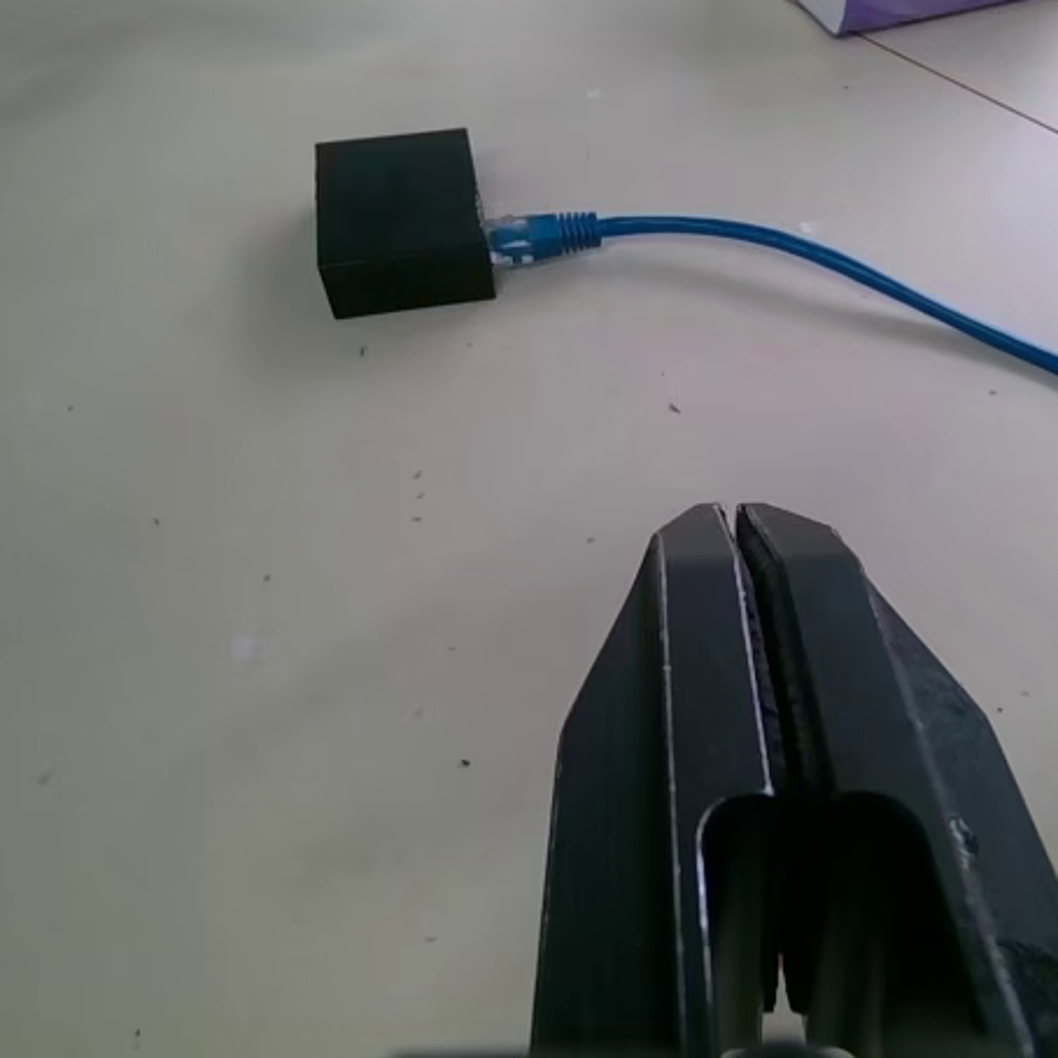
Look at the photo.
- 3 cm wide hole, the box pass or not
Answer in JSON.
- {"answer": false}
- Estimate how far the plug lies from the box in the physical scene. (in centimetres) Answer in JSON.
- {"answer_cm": 3.4}
